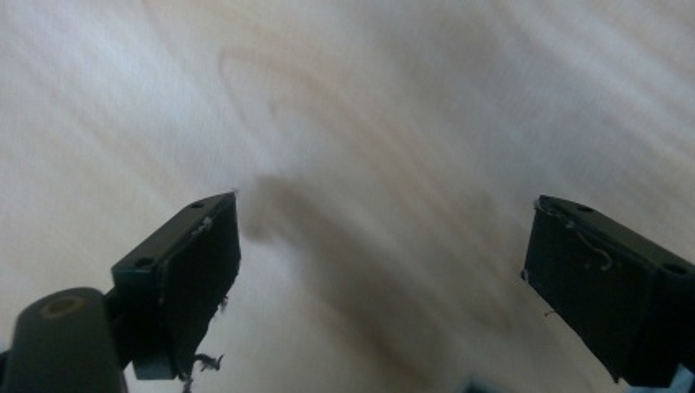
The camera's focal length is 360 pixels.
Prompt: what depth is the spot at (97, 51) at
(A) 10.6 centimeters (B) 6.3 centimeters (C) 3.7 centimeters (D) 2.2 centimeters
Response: (A)

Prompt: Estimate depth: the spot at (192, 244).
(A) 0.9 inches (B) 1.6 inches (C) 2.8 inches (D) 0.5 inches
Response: (C)

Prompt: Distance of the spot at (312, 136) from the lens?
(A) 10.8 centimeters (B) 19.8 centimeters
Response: (A)

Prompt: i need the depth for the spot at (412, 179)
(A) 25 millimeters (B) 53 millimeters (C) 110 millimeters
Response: (C)

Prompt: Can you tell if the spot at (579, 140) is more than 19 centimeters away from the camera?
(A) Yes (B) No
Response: (B)

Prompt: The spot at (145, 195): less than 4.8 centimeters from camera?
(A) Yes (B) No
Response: (B)

